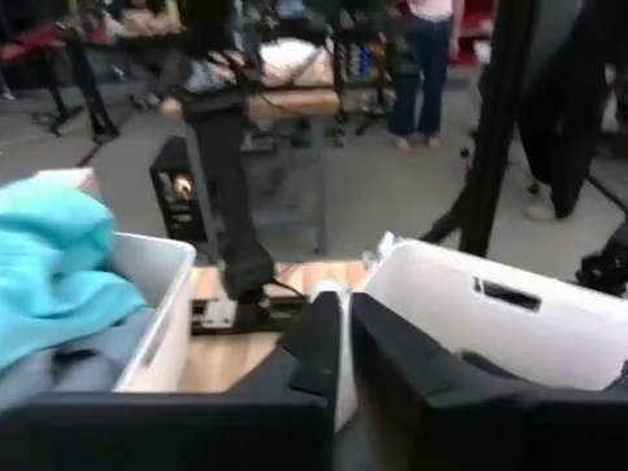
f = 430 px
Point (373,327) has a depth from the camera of 8.4 cm.
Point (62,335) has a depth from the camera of 40.7 cm.
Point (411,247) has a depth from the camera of 53.1 cm.
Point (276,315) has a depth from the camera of 74.1 cm.
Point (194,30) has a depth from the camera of 45.3 cm.
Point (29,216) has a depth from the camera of 40.1 cm.
